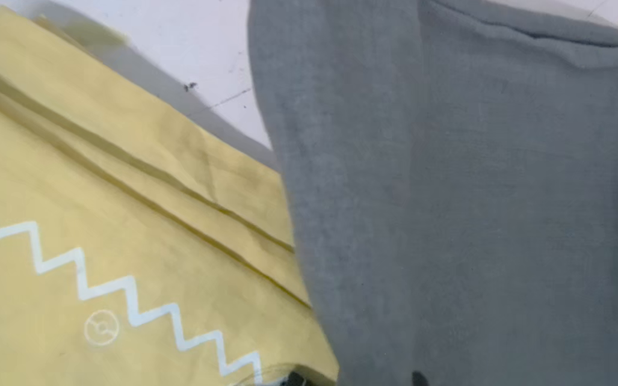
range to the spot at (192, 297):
156 millimeters
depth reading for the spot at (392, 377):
82 millimeters
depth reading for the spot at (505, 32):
176 millimeters
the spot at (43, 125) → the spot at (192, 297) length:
75 millimeters
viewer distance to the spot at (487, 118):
178 millimeters
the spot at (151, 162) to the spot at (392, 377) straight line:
118 millimeters
